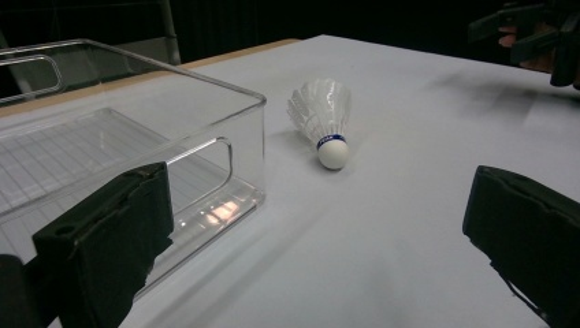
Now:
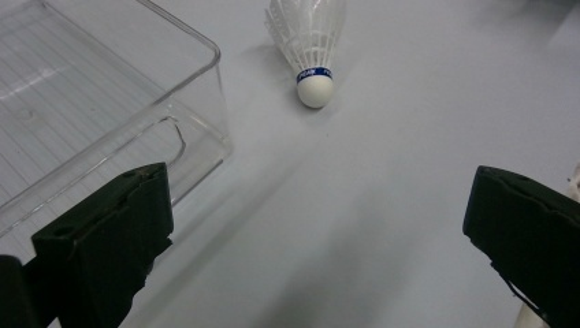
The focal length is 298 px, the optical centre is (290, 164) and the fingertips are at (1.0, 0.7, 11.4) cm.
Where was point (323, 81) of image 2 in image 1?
[340, 145]
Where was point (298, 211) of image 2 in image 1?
[330, 246]
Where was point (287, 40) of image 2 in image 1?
[308, 118]
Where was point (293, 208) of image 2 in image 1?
[325, 244]
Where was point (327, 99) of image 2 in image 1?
[344, 161]
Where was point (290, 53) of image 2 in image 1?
[310, 129]
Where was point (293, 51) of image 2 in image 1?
[313, 126]
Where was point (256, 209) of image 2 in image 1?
[290, 245]
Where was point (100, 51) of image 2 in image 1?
[151, 136]
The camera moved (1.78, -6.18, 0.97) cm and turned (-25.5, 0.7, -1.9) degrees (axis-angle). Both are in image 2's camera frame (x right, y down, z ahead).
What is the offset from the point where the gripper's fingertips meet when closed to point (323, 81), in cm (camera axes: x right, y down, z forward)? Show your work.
In image 1: (340, 145)
Lens distortion: small
With the camera's turn undone = (340, 145) rotated by (25.5, -0.7, 1.9) degrees = (346, 0)
Disparity in y = 0 - 81 = -81 px
Pixels from centre = 0 - 164 = -164 px
Depth = (focal length × move down - pixels from centre × move ahead) / disparity = (298 × (-6.18) - (-164) × 0.97) / (-81) = (-1841.64 - (-159.08)) / (-81) = -1682.56 / (-81) = 20.8 cm
Right of the camera = (x - centre x) × depth / focal length = (323 - 290) × 20.8 / 298 = 2.3 cm
Down from the camera = (y - centre y) × depth / focal length = (81 - 164) × 20.8 / 298 = -5.8 cm
From the fingertips = (right, down, depth) - fingertips = (2.3, -5.8, 20.8) - (1.0, 0.7, 11.4) = (1.3, -6.5, 9.4) cm
Would the fingertips close on that exact spot? no
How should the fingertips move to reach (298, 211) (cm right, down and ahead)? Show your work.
In image 1: (330, 246)
Lens distortion: small
With the camera's turn undone = (330, 246) rotated by (25.5, -0.7, 1.9) degrees = (325, 112)
Disparity in y = 112 - 211 = -99 px
Pixels from centre = 112 - 164 = -52 px
Depth = (focal length × move down - pixels from centre × move ahead) / disparity = (298 × (-6.18) - (-52) × 0.97) / (-99) = (-1841.64 - (-50.44)) / (-99) = -1791.2 / (-99) = 18.1 cm
Right of the camera = (x - centre x) × depth / focal length = (298 - 290) × 18.1 / 298 = 0.5 cm
Down from the camera = (y - centre y) × depth / focal length = (211 - 164) × 18.1 / 298 = 2.9 cm
From the fingertips = (right, down, depth) - fingertips = (0.5, 2.9, 18.1) - (1.0, 0.7, 11.4) = (-0.5, 2.2, 6.7) cm
Would the fingertips close on that exact spot? no
